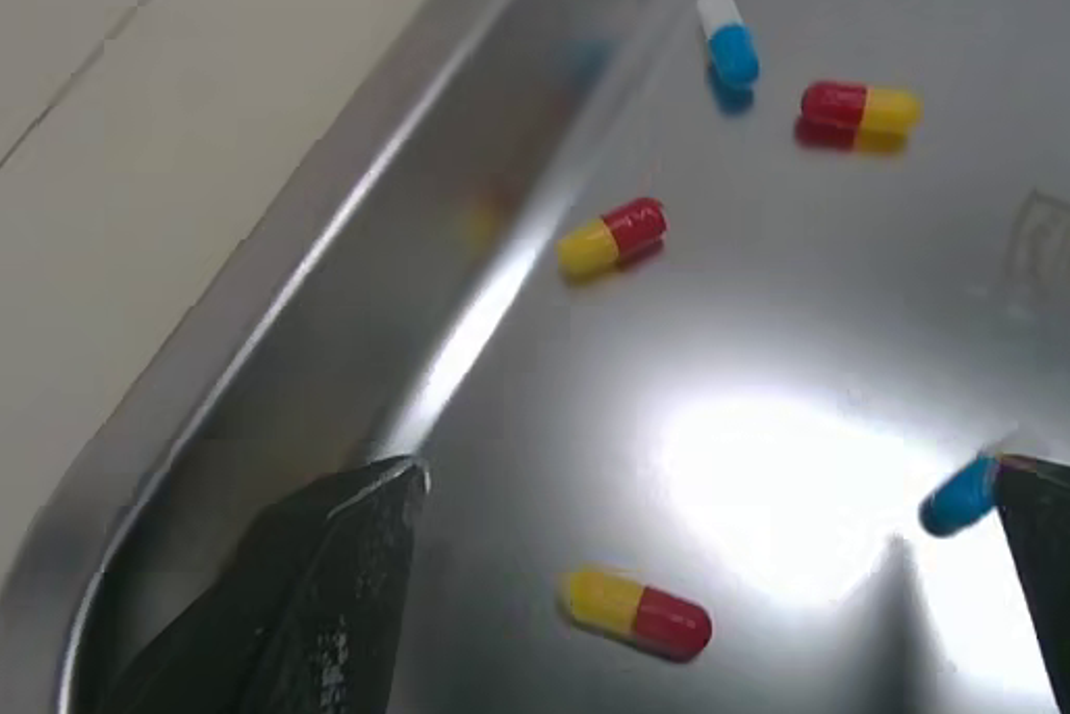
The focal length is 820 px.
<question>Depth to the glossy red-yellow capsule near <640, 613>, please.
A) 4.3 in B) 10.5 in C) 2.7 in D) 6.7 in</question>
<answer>A) 4.3 in</answer>
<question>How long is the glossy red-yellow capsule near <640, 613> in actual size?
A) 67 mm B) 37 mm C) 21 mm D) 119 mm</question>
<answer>C) 21 mm</answer>
